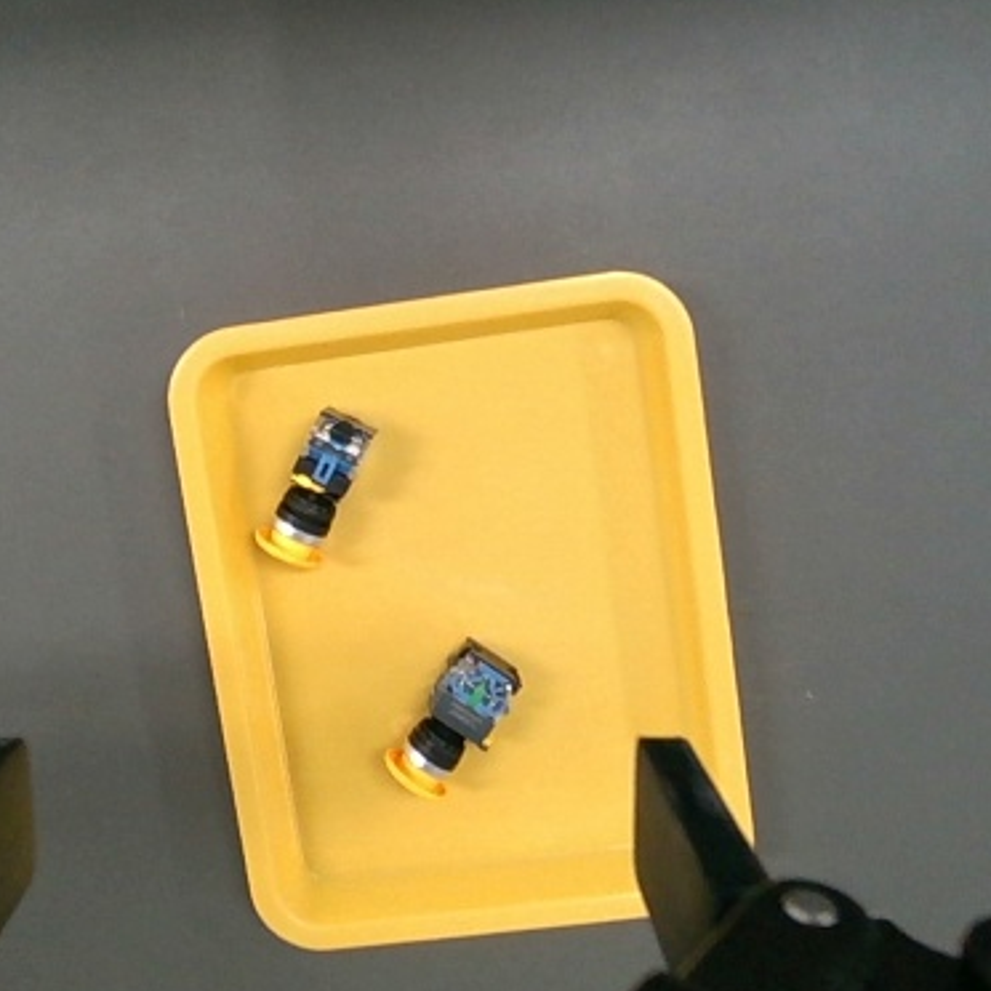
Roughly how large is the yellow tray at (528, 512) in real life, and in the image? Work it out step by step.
True size ≈ 33.3 cm
Opposite edges: (421, 302), (509, 927)
Apparent size = √((509 − 421)² + (927 − 302)²) = 631 px
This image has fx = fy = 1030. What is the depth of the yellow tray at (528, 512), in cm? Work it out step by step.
Distance from the camera = focal length × true size / apparent size = 1030 × 33.3 / 631 = 54.4 cm
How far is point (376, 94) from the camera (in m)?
0.539
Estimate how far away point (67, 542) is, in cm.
57.2
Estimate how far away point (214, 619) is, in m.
0.539
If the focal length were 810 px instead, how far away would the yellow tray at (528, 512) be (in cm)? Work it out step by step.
Distance from the camera = focal length × true size / apparent size = 810 × 33.3 / 631 = 42.7 cm
